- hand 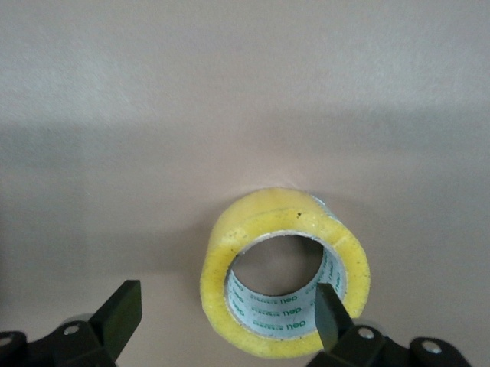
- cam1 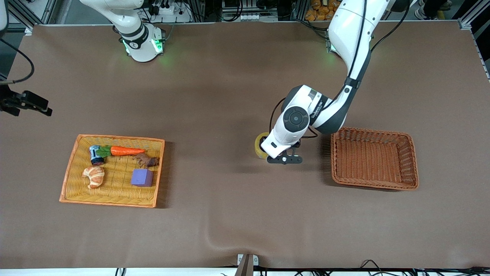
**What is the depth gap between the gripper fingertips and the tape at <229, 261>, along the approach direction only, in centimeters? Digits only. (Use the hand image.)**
1.5

